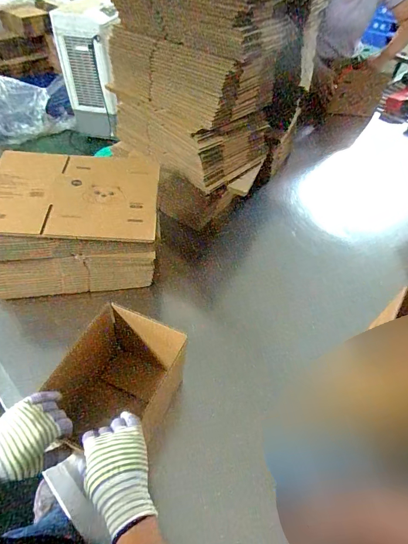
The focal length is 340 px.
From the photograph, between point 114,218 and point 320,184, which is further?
point 320,184

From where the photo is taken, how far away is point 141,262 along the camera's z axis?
849 mm

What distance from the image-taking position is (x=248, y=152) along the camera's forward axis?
1073 millimetres

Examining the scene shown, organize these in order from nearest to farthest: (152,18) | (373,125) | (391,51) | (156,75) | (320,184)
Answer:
(152,18)
(156,75)
(391,51)
(373,125)
(320,184)

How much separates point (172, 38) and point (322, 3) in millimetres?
558

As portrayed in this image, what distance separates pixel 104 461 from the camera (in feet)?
1.489

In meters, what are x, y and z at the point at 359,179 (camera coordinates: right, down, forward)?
(0.984, -0.586, 2.183)

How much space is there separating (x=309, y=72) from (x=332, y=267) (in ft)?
2.512

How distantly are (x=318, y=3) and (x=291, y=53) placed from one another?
0.285 m

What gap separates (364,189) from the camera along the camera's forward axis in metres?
2.192

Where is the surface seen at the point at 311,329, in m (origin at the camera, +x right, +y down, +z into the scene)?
(0.392, 0.211, 1.257)

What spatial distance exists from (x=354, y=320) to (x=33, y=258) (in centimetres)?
104.5

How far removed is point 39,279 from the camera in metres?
0.874

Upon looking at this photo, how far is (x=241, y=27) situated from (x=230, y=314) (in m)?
0.918

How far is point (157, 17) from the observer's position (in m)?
0.841

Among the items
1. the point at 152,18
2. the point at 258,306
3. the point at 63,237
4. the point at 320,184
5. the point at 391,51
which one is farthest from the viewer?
the point at 320,184

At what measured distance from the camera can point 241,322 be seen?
4.350 ft

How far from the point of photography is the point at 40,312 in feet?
3.060

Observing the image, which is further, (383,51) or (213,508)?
(383,51)

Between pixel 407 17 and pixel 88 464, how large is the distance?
2.272m

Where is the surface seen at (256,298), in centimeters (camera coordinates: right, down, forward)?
(20.1, 10.1, 132.4)

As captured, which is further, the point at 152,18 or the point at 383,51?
the point at 383,51

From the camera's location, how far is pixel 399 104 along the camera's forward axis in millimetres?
1964
